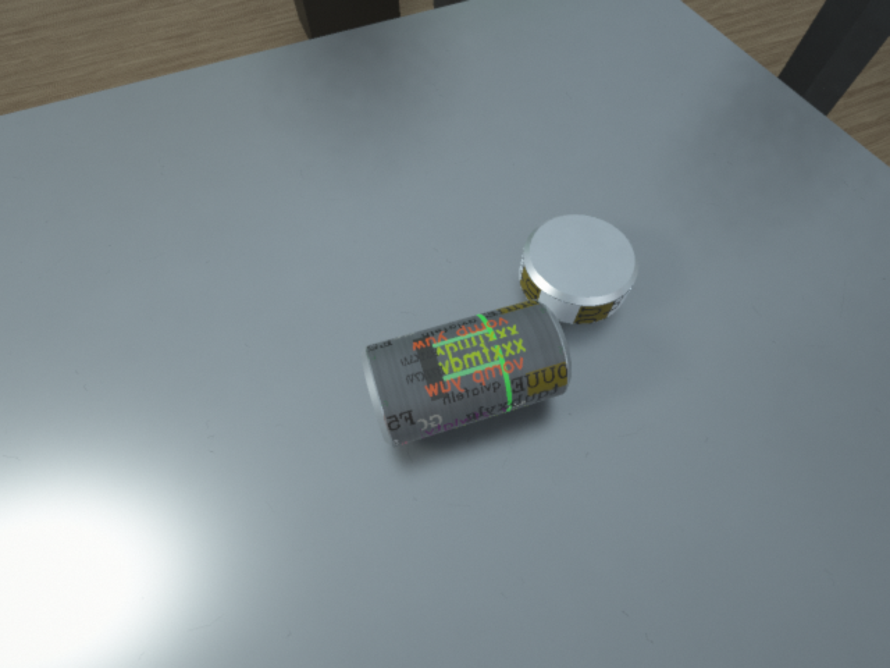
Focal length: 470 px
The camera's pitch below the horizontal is 61°.
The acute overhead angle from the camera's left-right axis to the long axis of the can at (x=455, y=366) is 17°.
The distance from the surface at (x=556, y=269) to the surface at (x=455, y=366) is 4.8 inches.
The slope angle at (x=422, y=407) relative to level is 46°.
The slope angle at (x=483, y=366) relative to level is 24°.
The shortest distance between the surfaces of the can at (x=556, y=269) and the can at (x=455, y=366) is 0.7 inches.
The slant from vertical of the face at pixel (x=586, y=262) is 90°.
